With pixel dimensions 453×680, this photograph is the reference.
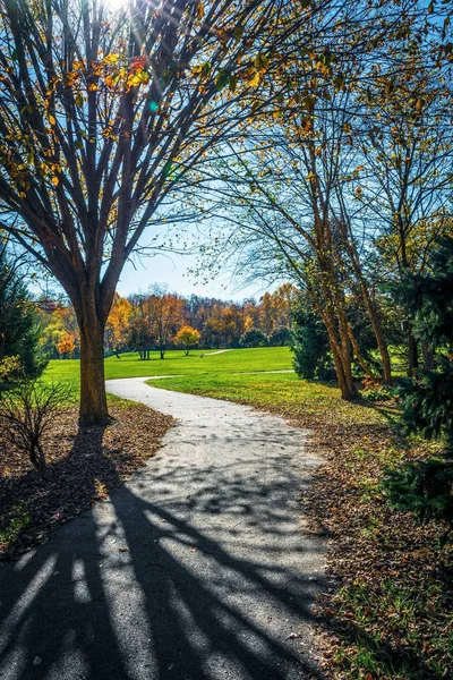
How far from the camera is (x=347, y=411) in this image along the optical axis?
11.0 metres

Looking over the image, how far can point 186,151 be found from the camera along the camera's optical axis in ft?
33.1

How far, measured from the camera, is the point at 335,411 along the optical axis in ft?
36.2

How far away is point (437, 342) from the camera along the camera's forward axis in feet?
10.00

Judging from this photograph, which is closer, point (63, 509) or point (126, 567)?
point (126, 567)

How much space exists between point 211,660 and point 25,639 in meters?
1.23

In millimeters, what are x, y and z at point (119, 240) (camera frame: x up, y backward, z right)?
(2048, -8148, -2211)

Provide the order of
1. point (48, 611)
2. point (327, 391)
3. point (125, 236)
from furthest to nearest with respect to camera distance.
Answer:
1. point (327, 391)
2. point (125, 236)
3. point (48, 611)

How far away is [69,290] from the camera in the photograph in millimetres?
8586

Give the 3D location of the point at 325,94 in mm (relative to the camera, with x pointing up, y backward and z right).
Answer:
(3121, -5020, 1261)

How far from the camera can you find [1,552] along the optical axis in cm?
368

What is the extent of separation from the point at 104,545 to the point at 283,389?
47.3 ft

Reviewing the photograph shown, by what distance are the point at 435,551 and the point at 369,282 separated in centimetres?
934

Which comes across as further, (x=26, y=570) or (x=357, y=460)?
(x=357, y=460)

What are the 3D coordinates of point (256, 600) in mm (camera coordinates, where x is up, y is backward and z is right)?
(-1864, -2828, 215)

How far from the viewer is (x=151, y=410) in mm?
11844

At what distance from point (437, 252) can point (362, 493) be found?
3.00m

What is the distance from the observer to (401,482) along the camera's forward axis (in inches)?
115

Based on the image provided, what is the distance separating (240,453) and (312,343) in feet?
47.8

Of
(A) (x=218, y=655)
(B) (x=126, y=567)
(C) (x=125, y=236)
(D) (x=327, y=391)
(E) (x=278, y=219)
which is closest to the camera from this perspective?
(A) (x=218, y=655)

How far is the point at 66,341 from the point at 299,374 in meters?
46.4

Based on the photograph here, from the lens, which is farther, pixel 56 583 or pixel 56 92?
pixel 56 92

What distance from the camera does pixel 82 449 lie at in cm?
699
